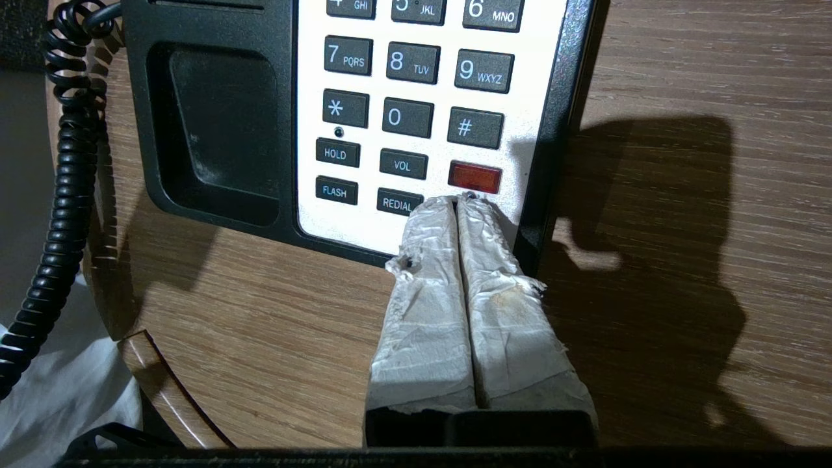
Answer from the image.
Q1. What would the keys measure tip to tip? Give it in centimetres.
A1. 1.4 centimeters

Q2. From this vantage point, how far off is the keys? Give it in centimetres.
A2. 11.6 centimeters

